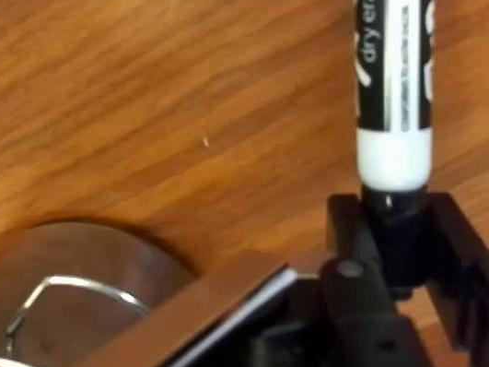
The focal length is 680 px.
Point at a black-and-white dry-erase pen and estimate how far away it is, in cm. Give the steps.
Location: (403, 53)
Edges: (355, 17), (433, 17)
Size in pixels = 433 − 355 = 78 px
True size ≈ 1.7 cm
Distance = focal length × true size ÷ size in pixels = 680 × 1.7 ÷ 78 = 14.8 cm
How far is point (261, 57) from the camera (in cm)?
19.0
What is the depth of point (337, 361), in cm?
10.9
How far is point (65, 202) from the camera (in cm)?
21.7
